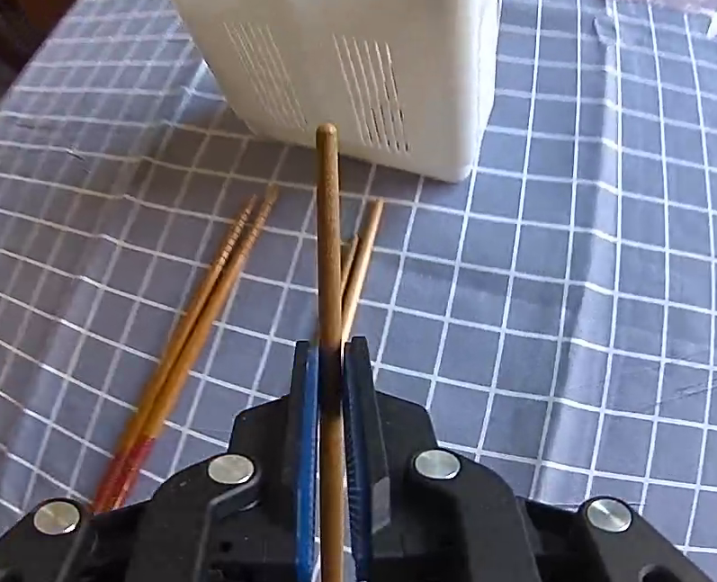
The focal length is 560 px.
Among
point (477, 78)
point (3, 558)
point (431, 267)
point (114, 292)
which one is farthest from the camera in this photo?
point (114, 292)

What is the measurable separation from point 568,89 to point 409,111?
0.374 feet

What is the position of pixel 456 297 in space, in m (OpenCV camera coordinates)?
(0.044, 0.003, 0.247)

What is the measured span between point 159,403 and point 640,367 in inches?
8.61

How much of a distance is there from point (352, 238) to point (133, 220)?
12.7 cm

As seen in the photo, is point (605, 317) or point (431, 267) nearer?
point (605, 317)

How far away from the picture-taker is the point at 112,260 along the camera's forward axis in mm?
286

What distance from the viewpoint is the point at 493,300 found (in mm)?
243

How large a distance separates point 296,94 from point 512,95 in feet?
0.396

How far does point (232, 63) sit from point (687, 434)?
10.54 inches

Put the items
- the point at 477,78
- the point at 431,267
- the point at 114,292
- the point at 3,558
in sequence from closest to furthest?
the point at 3,558 → the point at 477,78 → the point at 431,267 → the point at 114,292

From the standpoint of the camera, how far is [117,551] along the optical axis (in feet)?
0.216

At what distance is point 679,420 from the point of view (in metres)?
0.208

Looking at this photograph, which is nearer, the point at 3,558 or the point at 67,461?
the point at 3,558

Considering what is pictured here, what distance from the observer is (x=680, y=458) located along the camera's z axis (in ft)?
0.662

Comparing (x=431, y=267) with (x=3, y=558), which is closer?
(x=3, y=558)

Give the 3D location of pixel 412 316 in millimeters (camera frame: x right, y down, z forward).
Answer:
(24, 11, 247)

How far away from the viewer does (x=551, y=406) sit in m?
0.221

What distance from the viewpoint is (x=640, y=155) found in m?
0.257

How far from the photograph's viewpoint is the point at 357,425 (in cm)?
9.2

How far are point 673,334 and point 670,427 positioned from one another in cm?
4.2

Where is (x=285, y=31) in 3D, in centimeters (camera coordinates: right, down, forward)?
(-2.9, -10.5, 20.6)

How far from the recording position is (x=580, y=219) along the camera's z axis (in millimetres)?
249
